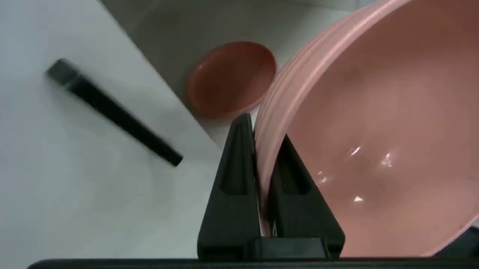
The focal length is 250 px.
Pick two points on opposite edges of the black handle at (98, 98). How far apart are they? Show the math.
Physical size ≈ 9.9 cm
Opposite edges: (52, 65), (182, 158)
Size in the image = √((182 - 52)² + (158 - 65)²) = 160 px
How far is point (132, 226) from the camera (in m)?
0.198
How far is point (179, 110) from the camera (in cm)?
19.1
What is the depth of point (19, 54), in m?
0.106
